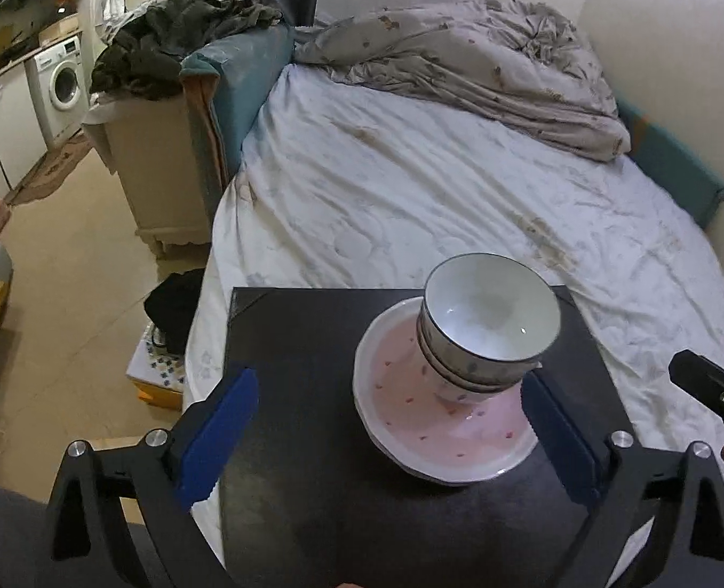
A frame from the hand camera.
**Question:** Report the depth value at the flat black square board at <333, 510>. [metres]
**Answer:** About 0.242 m.

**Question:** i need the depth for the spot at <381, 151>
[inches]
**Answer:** I'd say 23.7 in.

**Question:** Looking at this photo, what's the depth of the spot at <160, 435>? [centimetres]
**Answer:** The camera is 6.9 cm from the spot at <160, 435>.

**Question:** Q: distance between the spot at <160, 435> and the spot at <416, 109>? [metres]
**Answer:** About 0.987 m apart.

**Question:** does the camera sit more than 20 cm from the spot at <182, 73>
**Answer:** Yep

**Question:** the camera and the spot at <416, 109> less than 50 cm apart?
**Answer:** Nope

